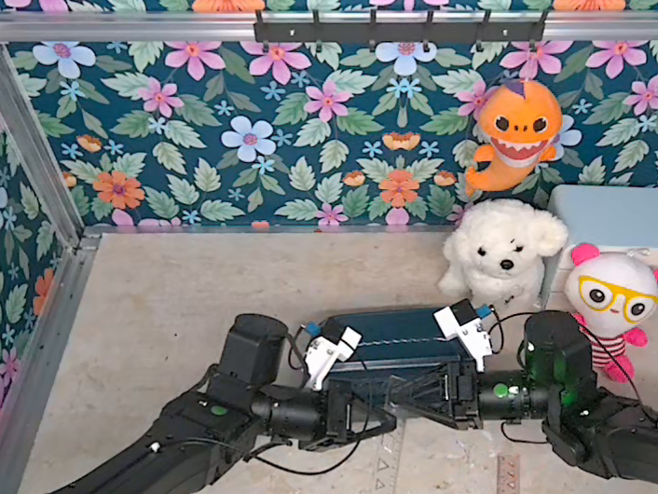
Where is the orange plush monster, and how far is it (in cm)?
(521, 121), 98.7 cm
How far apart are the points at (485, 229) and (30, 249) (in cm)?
75.8
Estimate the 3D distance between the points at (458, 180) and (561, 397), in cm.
56.7
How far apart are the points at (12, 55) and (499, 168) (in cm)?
74.8
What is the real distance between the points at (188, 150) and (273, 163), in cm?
14.1
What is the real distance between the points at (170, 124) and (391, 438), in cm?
63.7
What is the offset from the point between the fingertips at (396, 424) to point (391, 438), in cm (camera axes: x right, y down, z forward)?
-0.5, 1.6, 0.0
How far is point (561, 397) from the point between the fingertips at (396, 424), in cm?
19.2
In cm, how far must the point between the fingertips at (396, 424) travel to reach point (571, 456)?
20.1
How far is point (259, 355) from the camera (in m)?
0.690
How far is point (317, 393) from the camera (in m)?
0.753
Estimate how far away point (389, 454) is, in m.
0.781
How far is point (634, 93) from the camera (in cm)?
106.3
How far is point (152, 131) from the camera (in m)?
1.111
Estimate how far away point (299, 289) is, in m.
1.146
